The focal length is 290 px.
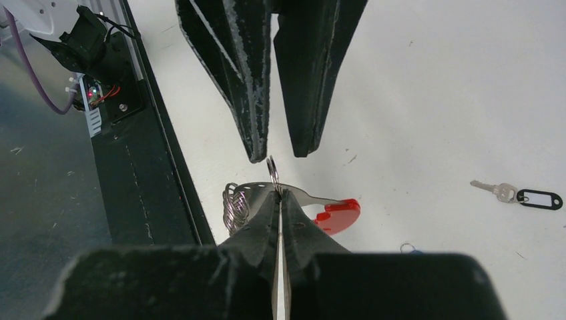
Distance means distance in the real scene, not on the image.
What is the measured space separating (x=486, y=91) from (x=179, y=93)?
0.490 m

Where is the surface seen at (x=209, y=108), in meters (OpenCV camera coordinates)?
(-0.125, -0.093, 0.491)

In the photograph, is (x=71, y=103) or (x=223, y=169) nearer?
(x=223, y=169)

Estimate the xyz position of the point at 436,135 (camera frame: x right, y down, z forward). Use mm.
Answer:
(217, -39, 407)

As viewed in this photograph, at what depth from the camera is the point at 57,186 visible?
1.657ft

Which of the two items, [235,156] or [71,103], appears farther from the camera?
[71,103]

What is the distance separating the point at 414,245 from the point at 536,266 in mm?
137

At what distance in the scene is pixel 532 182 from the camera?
367mm

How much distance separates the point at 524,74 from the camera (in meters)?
0.409

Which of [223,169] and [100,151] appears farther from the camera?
[100,151]

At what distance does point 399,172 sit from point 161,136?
385 millimetres

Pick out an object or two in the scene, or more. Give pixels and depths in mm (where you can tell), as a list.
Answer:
- keyring (337,215)
- dark tag (527,196): 360 mm
- black base rail (133,167): 484 mm

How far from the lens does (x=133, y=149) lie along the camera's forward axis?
49.5 centimetres

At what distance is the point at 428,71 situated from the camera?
437mm

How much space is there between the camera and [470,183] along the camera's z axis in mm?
380

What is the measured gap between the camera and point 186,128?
487 millimetres

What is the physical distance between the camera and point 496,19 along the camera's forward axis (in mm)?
442

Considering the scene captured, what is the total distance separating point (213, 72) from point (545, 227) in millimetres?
431
